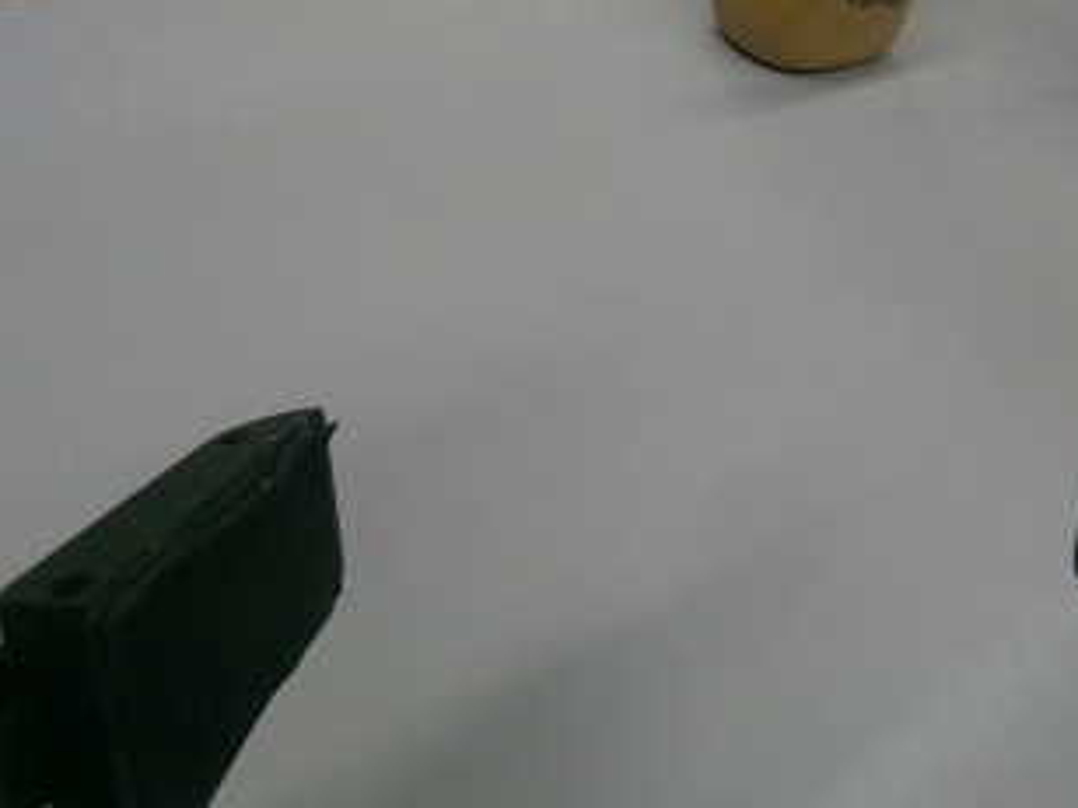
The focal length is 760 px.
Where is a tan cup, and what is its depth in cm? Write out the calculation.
Position in the image: (813, 19)
Edges: (719, 19), (904, 19)
Span in pixels = 904 - 719 = 185 px
Real span ≈ 7.8 cm
Depth = focal length · real span / span in pixels = 760 · 7.8 / 185 = 32.0 cm
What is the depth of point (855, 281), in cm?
22.6
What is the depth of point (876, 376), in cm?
19.9
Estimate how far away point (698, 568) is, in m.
0.15
